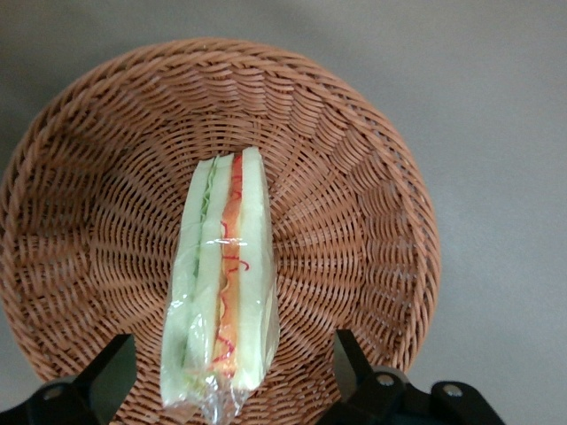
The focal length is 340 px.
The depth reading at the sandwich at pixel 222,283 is 172 millimeters.
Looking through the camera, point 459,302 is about 287 millimeters away.
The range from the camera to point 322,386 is 260 millimeters.
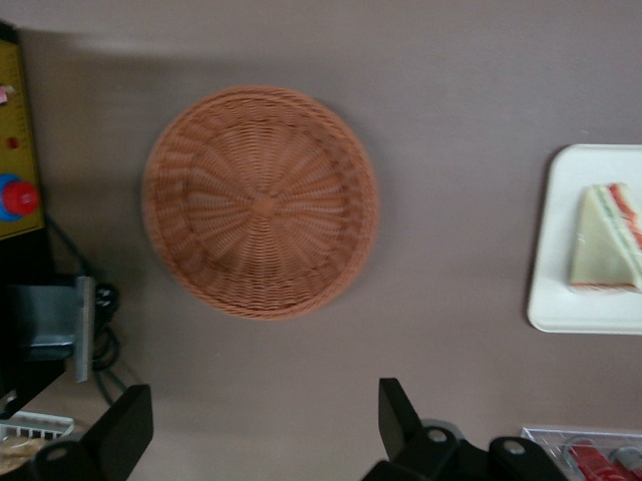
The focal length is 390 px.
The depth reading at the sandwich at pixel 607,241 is 534 millimeters.
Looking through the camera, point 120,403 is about 125 millimeters away.
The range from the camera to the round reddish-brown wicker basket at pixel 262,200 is 522 millimeters.
